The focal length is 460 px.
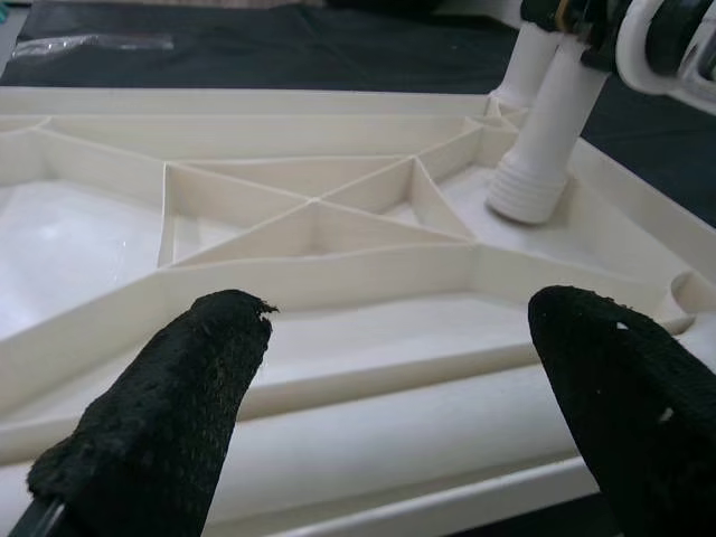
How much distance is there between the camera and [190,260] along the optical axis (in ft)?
0.64

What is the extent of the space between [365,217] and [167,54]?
46.6cm

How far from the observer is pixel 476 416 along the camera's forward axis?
14.7 cm

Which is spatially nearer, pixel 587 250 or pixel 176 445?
pixel 176 445

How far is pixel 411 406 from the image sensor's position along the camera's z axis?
0.486 ft

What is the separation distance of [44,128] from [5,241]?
0.291ft

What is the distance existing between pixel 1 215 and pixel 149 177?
0.264 feet

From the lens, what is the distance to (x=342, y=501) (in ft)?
0.43

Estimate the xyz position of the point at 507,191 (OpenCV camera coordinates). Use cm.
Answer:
(9.5, -5.2, 29.9)

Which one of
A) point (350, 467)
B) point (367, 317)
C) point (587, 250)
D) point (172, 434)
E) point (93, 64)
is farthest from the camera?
point (93, 64)

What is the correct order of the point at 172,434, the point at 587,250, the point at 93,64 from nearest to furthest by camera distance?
the point at 172,434
the point at 587,250
the point at 93,64

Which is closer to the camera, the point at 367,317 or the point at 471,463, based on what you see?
the point at 471,463

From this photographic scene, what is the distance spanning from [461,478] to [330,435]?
0.143ft

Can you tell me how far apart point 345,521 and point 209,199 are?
199 millimetres

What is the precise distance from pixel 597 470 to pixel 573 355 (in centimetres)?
2.0

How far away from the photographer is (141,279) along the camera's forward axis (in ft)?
0.60

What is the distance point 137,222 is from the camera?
26.5 centimetres

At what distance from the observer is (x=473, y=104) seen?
413mm

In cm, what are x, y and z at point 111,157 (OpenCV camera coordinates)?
(-15.1, -6.9, 27.2)

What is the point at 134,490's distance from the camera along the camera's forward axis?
5.6 centimetres

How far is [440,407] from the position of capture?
0.15 meters

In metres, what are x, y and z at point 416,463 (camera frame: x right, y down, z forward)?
(0.017, 0.058, 0.139)

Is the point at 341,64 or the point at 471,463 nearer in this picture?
the point at 471,463
